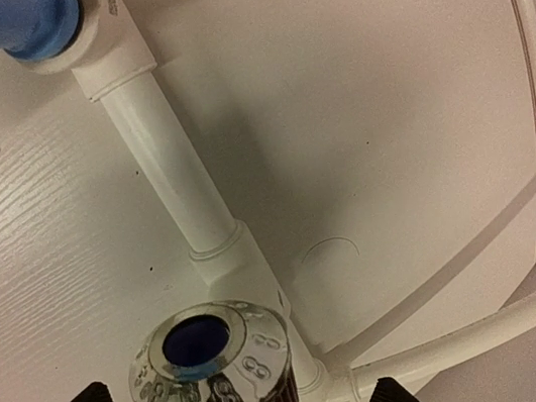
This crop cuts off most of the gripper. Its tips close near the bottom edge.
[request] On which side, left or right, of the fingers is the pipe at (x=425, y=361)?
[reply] right
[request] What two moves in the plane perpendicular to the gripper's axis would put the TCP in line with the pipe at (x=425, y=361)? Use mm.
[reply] right by 127 millimetres / down by 91 millimetres
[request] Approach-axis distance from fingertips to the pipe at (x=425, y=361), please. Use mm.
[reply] 83 millimetres
